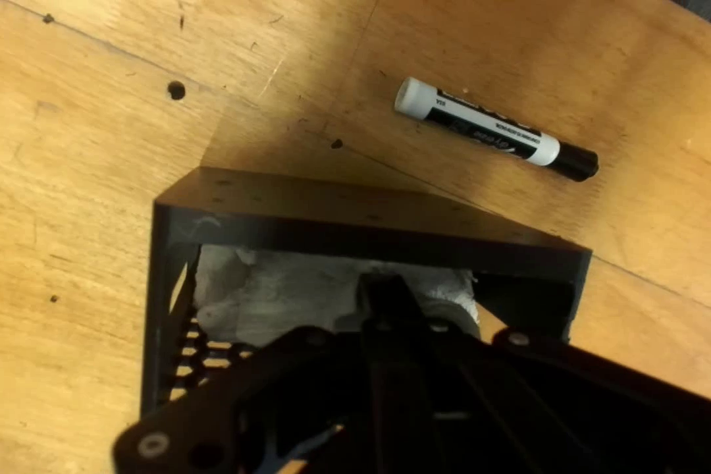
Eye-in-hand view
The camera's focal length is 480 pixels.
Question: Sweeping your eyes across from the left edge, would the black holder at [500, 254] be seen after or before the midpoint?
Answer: after

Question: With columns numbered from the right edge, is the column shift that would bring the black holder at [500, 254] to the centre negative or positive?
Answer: positive

